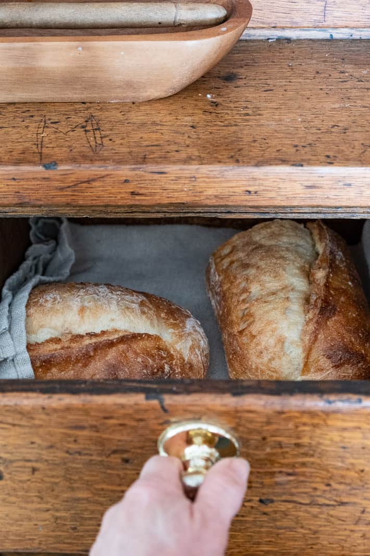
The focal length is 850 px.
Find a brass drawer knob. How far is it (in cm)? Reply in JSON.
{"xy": [197, 447], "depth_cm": 57.3}
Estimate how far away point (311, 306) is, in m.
0.796
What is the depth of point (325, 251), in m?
0.855
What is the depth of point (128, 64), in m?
0.649
